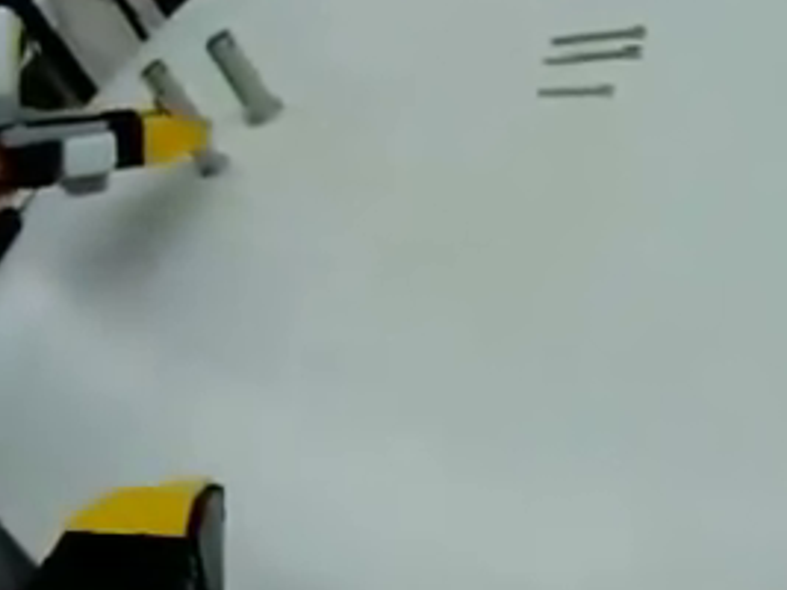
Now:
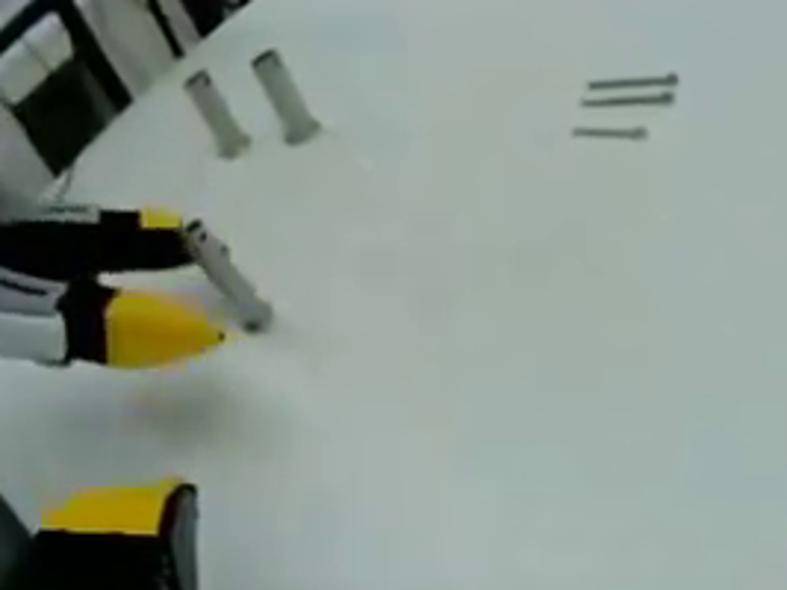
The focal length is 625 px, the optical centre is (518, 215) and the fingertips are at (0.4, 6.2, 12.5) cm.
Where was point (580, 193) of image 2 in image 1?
[546, 157]
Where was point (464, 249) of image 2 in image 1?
[430, 224]
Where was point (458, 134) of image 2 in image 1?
[419, 102]
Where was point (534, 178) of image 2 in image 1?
[499, 144]
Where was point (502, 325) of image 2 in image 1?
[472, 303]
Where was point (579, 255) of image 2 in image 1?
[547, 223]
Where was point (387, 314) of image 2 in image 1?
[355, 297]
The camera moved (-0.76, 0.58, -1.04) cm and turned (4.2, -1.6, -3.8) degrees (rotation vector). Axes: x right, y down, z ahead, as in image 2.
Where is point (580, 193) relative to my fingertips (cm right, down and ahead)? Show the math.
Match in image 1: (546, 157)
Lens distortion: small
With the camera's turn undone = (546, 157) rotated by (-4.2, 1.6, 3.8) degrees = (566, 205)
Disparity in x = 566 − 580 = -14 px
Pixels from centre = 566 − 518 = 48 px
Depth = (focal length × move right − pixels from centre × move ahead) / disparity = (625 × (-0.76) − 48 × (-1.04)) / (-14) = (-475 − (-49.92)) / (-14) = -425.08 / (-14) = 30.4 cm
Right of the camera = (x − centre x) × depth / focal length = (580 − 518) × 30.4 / 625 = 3.0 cm
Down from the camera = (y − centre y) × depth / focal length = (193 − 215) × 30.4 / 625 = -1.1 cm
From the fingertips = (right, down, depth) − fingertips = (3.0, -1.1, 30.4) − (0.4, 6.2, 12.5) = (2.6, -7.3, 17.9) cm
Between the fingers? no
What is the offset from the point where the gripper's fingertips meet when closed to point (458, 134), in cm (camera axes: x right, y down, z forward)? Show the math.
Match in image 1: (419, 102)
Lens distortion: too large to triangulate
Estimated depth ≈ 35.8 cm
Right of the camera = (x − centre x) × depth / focal length = (458 − 518) × 35.8 / 625 = -3.4 cm
Down from the camera = (y − centre y) × depth / focal length = (134 − 215) × 35.8 / 625 = -4.6 cm
From the fingertips = (right, down, depth) − fingertips = (-3.4, -4.6, 35.8) − (0.4, 6.2, 12.5) = (-3.8, -10.8, 23.3) cm
Between the fingers? no
